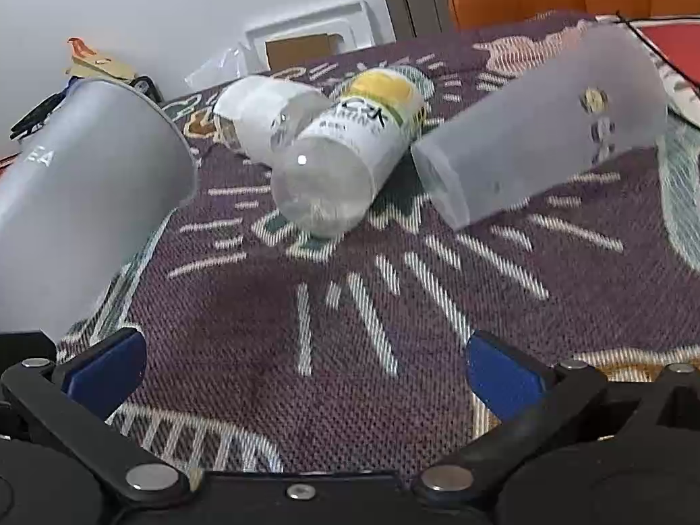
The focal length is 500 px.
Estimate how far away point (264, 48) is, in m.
1.787
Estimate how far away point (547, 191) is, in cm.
27.9
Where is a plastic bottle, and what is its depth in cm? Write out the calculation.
Location: (330, 173)
Endpoints: (321, 113), (386, 179)
Size in pixels = √((386 − 321)² + (179 − 113)²) = 93 px
Physical size ≈ 5.7 cm
Distance = focal length × physical size / size in pixels = 500 × 5.7 / 93 = 30.6 cm
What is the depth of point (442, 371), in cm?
21.1
